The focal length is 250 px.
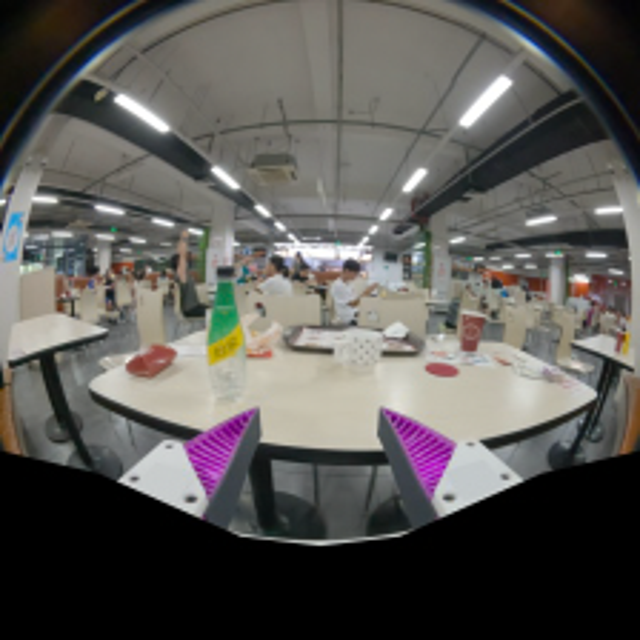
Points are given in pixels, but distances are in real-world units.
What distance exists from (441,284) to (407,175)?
3.164 metres

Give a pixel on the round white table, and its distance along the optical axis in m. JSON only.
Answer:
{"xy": [315, 407], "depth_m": 0.369}

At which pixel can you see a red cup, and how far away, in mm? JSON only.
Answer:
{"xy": [472, 332], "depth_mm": 682}

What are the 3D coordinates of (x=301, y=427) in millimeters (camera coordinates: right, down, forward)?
(-27, 145, 311)

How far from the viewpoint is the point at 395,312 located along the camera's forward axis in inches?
43.08

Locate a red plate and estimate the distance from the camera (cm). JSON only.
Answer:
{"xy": [150, 364], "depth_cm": 39.5}

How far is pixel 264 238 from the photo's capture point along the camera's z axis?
8.151 metres

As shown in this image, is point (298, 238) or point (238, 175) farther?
point (298, 238)

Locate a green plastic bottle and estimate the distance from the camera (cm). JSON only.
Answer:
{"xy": [227, 330], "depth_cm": 33.6}

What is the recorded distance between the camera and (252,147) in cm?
391.2

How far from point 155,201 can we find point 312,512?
810.8 centimetres

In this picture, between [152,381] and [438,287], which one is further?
[438,287]

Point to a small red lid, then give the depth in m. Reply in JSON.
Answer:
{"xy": [444, 370], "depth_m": 0.534}

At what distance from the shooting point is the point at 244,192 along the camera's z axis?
193.97 inches

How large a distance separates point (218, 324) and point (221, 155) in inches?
214.37

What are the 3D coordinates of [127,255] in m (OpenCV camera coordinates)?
(-6.536, -2.114, 6.241)

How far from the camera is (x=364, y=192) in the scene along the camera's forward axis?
5995 millimetres

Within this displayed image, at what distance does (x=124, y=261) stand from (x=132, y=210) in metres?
2.286

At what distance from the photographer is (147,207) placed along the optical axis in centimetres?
576.2

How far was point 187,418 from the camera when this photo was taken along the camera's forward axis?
293mm

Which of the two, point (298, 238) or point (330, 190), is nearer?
point (330, 190)

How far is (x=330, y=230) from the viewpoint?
7970mm
